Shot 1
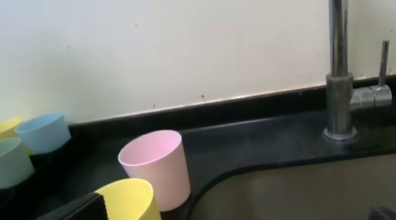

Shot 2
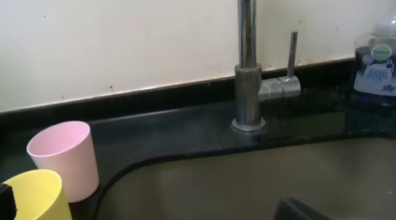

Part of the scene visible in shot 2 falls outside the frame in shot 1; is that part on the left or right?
Right.

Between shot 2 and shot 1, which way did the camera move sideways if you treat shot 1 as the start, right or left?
Right.

